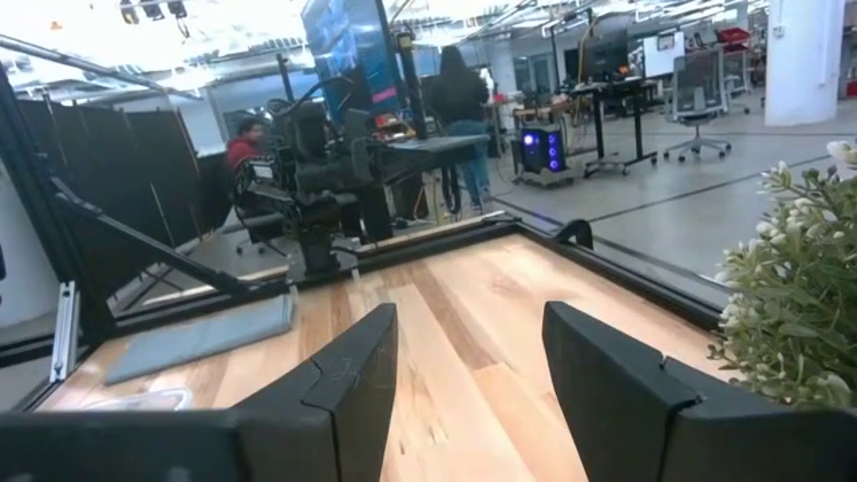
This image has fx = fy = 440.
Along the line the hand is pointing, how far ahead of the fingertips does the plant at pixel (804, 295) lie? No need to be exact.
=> 4 cm
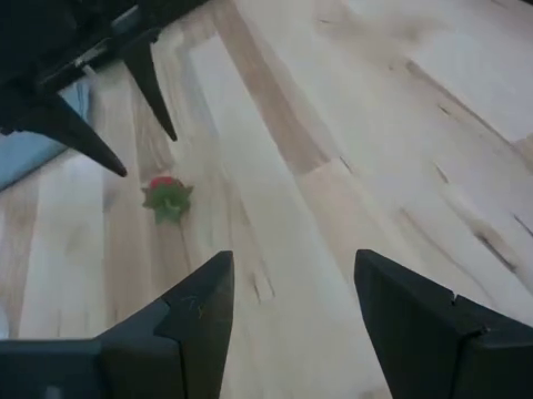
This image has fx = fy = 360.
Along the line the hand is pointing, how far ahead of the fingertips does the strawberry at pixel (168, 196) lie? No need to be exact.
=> 17 cm
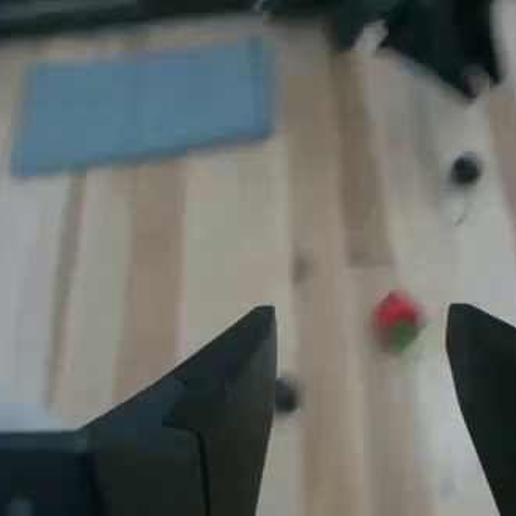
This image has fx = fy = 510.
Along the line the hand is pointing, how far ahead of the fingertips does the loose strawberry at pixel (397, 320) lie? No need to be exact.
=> 21 cm
